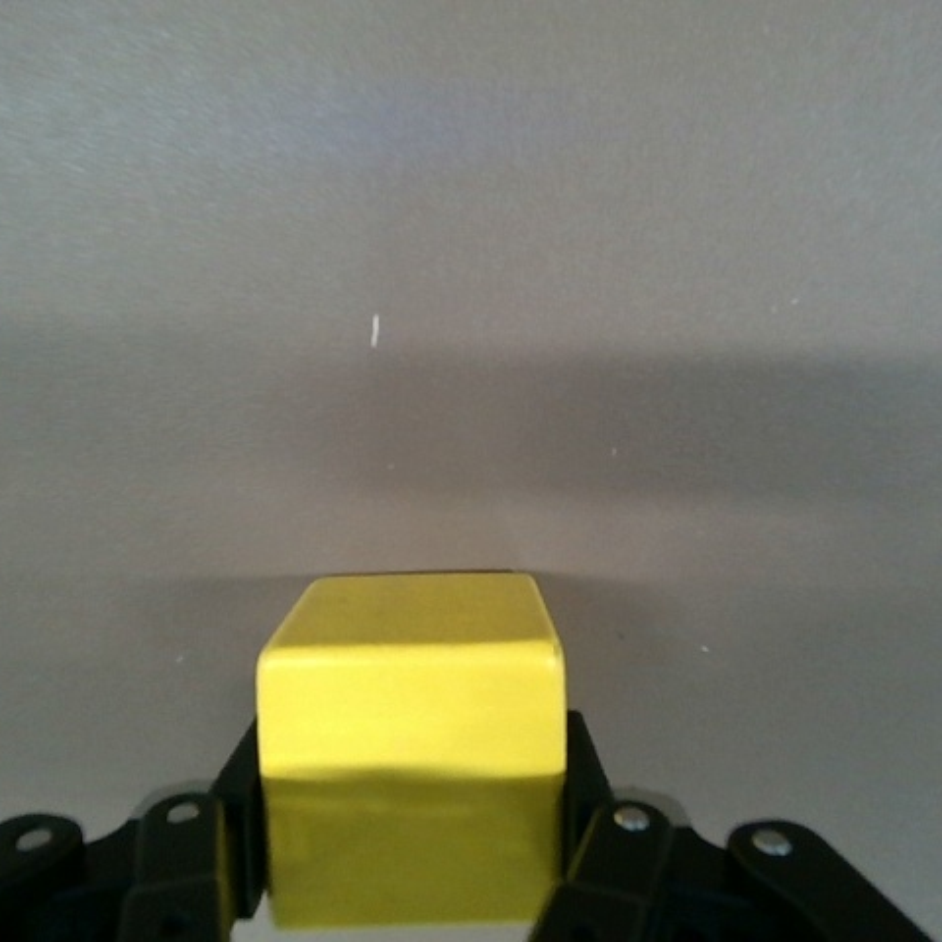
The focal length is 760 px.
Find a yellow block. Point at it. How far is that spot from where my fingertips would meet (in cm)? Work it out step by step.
Where the fingertips would meet: at (428, 750), depth ≈ 16.4 cm
Yellow block: at (415, 687), depth ≈ 12.4 cm
Forward = object depth − fingertip depth = 12.4 − 16.4 = -4.0 cm
Right of the fingertips ≈ 0.1 cm
Down from the fingertips ≈ -2.5 cm
Straight-line distance = √(forward² + right² + down²) = √((-4.0)² + 0.1² + (-2.5)²) = 4.7 cm
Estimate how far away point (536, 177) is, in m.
0.15
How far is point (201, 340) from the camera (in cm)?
15.5
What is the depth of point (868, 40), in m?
0.14
